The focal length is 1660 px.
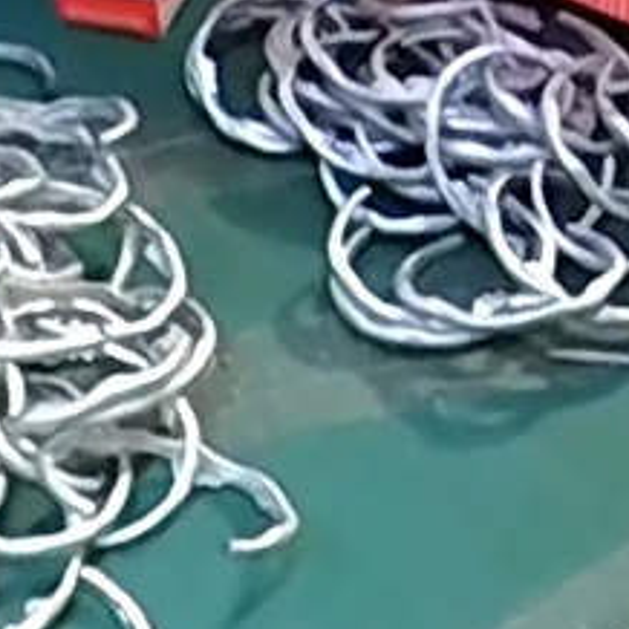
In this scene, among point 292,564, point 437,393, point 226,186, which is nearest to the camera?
point 292,564

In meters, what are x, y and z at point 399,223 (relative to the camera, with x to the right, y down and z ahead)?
(0.026, -0.028, 0.515)

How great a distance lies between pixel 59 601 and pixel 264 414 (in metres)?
0.082

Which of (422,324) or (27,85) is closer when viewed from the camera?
(422,324)

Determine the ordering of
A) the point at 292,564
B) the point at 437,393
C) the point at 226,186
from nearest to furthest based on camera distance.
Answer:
the point at 292,564
the point at 437,393
the point at 226,186

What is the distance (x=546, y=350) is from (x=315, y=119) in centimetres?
11.5

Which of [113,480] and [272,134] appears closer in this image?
[113,480]

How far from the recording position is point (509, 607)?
429mm

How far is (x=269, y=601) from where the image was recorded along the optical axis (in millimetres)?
427

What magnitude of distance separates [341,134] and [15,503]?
17.1 cm

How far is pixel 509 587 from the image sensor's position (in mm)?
432

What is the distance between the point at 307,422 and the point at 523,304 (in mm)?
71

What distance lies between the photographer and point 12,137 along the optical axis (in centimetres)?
52.2

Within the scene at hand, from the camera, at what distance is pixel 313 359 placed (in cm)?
48.8

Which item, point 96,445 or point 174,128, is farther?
point 174,128

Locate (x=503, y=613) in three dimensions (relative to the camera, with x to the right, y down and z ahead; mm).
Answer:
(49, 77, 428)

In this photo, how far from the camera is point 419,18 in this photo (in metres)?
0.559

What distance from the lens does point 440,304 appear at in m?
0.481

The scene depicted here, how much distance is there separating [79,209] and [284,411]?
0.091 meters

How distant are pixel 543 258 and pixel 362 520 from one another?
0.104m

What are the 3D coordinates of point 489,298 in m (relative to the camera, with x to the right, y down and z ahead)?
(0.050, -0.005, 0.478)

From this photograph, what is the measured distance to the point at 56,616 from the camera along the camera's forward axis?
42.3 centimetres

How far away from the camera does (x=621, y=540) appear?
0.445 meters
